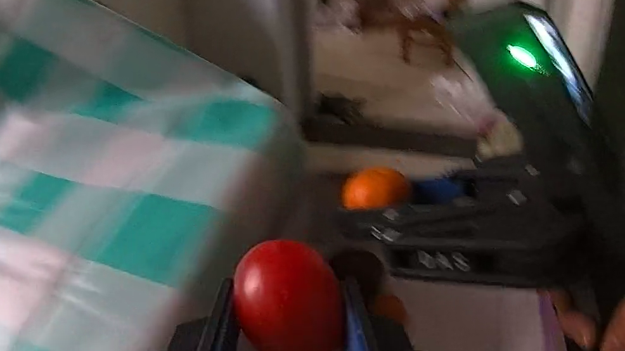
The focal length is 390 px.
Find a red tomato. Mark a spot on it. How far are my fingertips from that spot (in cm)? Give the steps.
Where the fingertips would meet: at (291, 296), depth ~ 13.1 cm
Red tomato: at (287, 296), depth ~ 10.3 cm
Ahead = object depth - fingertip depth = 10.3 - 13.1 = -2.8 cm
Right of the fingertips ~ -0.1 cm
Down from the fingertips ~ -0.7 cm
Total distance = sqrt(ahead**2 + right**2 + down**2) = sqrt((-2.8)**2 + (-0.1)**2 + (-0.7)**2) = 2.9 cm
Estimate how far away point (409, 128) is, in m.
1.526
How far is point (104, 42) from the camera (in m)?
0.304
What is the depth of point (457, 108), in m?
1.674
